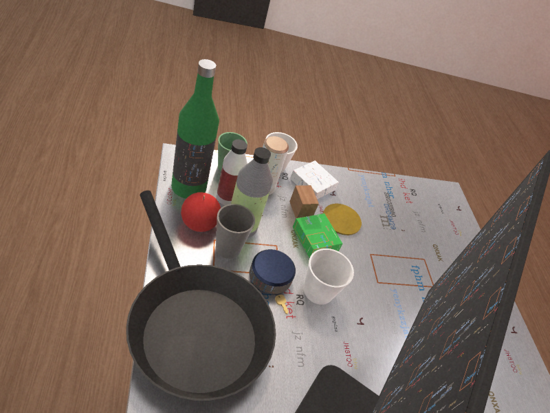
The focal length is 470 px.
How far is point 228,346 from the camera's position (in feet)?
2.59

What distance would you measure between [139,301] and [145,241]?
1196 mm

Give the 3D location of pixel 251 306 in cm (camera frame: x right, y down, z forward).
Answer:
(-4.1, 17.7, 83.4)

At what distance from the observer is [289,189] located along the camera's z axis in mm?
1092

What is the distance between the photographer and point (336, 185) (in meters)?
1.11

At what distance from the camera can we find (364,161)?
2642 mm

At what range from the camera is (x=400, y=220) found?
1110mm

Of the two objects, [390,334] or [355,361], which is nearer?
[355,361]

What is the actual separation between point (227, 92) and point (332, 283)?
207.0cm

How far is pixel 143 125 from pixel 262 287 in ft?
5.77

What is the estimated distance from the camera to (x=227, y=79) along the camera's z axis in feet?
9.42

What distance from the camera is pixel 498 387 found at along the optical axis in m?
0.87

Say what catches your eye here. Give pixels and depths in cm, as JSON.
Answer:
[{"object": "key", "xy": [282, 302], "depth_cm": 87.4}, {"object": "bottle", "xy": [196, 135], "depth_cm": 87.6}, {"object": "coaster", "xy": [343, 219], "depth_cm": 106.2}, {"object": "cup", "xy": [328, 272], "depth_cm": 91.9}]

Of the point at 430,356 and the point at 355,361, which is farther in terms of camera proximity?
the point at 355,361

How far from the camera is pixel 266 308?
81.4 cm

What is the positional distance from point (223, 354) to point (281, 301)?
0.502 feet

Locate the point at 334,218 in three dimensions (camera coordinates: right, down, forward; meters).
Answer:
(0.133, 0.027, 1.057)

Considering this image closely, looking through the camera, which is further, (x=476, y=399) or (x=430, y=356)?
(x=430, y=356)
